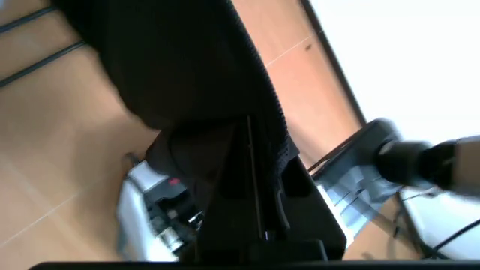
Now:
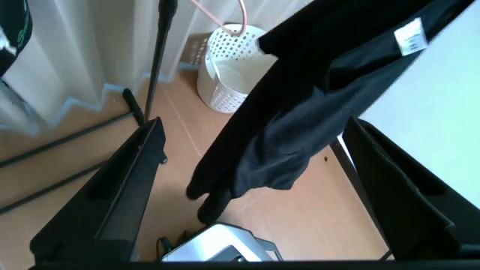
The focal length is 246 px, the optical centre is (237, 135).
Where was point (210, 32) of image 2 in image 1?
out of view
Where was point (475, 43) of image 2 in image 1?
out of view
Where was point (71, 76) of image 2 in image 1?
out of view
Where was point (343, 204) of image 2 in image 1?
[322, 93]
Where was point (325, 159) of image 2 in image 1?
[307, 48]
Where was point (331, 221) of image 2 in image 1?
[309, 109]
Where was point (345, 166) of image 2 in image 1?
[327, 55]
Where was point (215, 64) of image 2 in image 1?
out of view
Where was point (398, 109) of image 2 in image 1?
out of view
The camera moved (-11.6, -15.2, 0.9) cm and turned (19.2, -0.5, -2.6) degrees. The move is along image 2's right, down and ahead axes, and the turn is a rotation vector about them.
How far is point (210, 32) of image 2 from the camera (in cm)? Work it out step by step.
Match in image 1: out of view, so can't triangulate
Estimated depth ≈ 113.7 cm
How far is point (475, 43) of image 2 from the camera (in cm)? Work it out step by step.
Match in image 1: out of view, so can't triangulate
Estimated depth ≈ 91.5 cm
